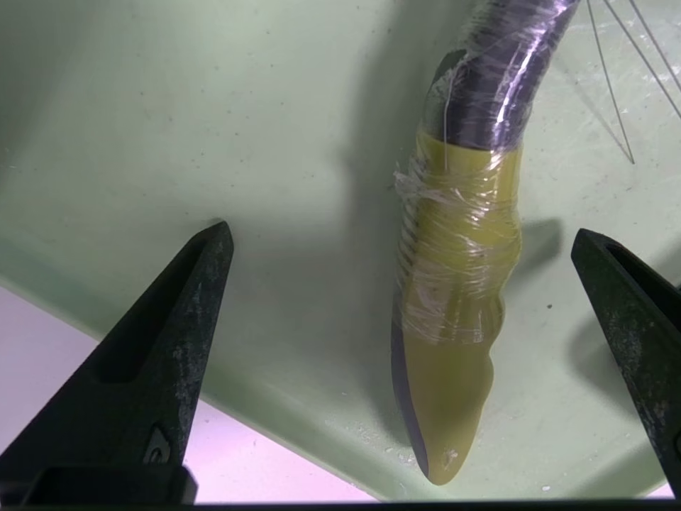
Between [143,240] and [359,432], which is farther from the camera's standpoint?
[359,432]

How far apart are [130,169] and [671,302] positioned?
12.8 cm

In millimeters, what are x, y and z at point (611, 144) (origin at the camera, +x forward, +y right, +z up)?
(116, 72, 29)

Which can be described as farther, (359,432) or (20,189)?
(359,432)

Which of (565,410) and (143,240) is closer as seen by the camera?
(143,240)

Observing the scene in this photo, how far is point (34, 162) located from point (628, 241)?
0.534 feet

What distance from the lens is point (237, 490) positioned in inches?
7.03

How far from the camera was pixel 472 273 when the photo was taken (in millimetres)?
101

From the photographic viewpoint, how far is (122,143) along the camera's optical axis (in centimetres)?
11.7

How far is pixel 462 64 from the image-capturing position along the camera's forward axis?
86mm

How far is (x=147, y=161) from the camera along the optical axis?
0.389 feet

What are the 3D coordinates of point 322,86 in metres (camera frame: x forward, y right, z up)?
(0.111, -0.004, 0.040)

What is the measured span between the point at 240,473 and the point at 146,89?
0.450 ft

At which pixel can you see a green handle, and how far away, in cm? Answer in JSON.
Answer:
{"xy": [455, 284], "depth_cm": 10.2}

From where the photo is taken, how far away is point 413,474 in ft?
0.562

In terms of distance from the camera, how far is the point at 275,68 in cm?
10.9

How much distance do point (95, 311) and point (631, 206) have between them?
155mm

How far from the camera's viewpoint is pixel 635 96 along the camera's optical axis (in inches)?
4.37
